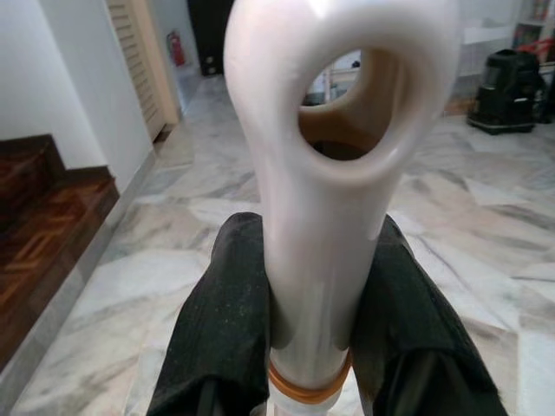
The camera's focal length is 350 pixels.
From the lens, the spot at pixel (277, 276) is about 6.4 cm away.
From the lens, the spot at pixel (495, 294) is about 103.0 cm away.
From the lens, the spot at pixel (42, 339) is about 101.1 cm away.
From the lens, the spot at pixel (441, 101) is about 7.1 cm away.
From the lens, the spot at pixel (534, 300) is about 100.1 cm away.
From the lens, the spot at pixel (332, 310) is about 6.7 cm away.
